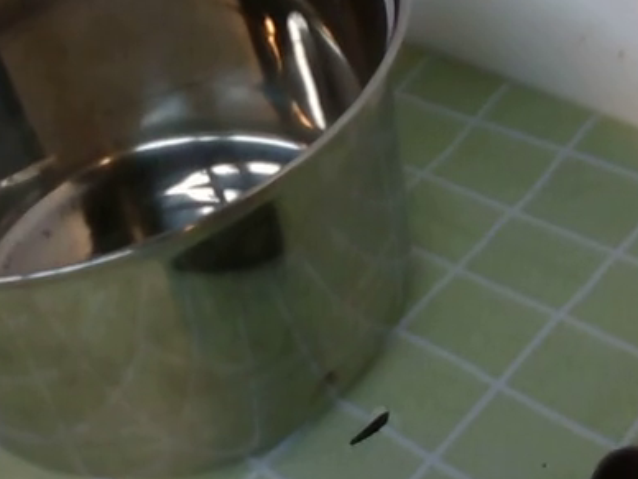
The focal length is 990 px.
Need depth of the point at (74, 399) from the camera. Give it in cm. 33.5
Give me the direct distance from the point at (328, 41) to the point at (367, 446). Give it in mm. 175
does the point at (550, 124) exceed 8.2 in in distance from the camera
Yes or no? yes
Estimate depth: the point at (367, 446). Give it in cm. 37.8
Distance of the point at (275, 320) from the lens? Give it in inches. 13.4
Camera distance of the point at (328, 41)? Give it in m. 0.436
